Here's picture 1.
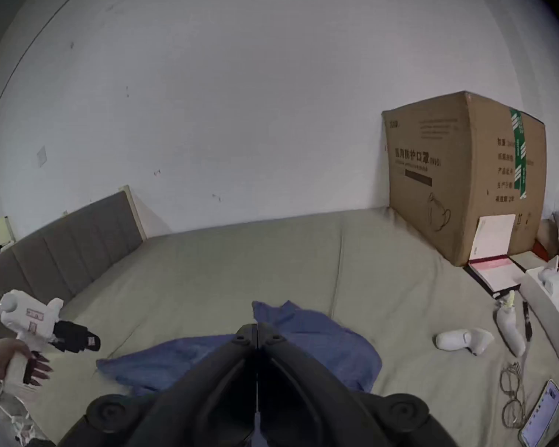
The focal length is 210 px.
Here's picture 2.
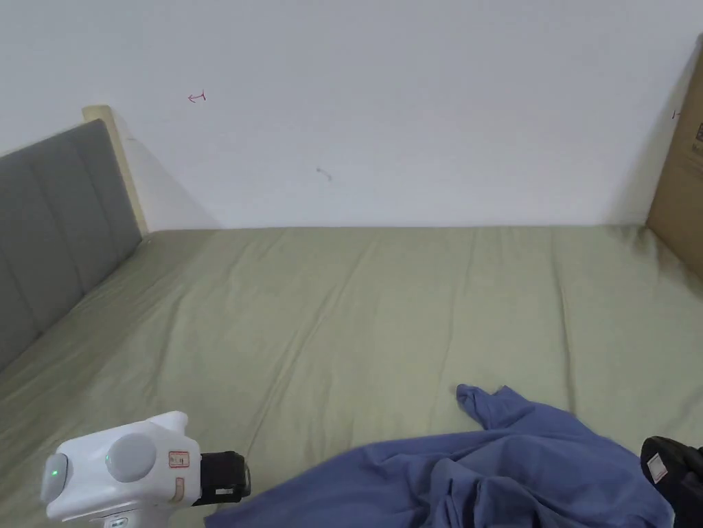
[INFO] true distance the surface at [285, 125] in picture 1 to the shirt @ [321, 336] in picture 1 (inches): 36.1
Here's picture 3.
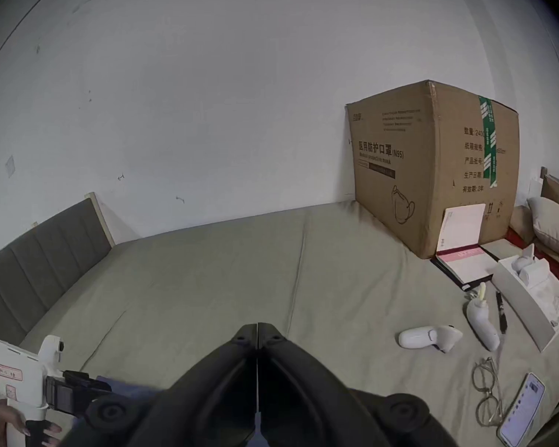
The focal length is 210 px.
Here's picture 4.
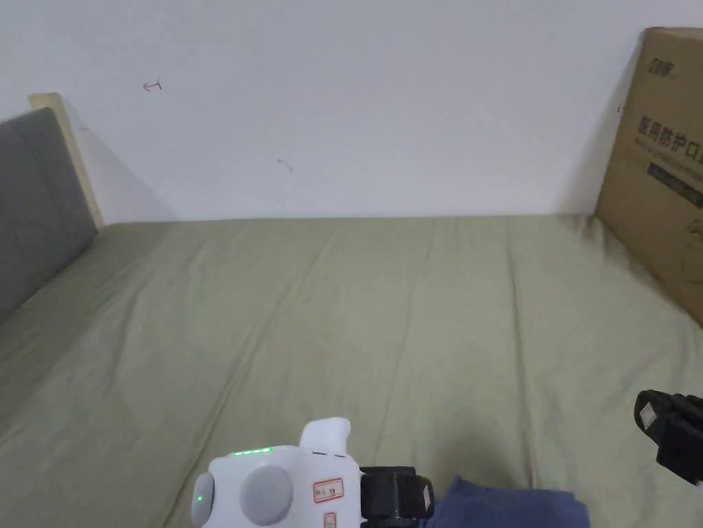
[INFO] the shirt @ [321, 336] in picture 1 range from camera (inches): 14.0
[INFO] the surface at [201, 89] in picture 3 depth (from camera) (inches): 33.0
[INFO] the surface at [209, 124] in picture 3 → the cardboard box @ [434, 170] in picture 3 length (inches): 36.8
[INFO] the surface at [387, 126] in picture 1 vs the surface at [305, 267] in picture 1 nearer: surface at [305, 267] in picture 1
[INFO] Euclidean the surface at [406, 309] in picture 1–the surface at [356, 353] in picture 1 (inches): 7.1
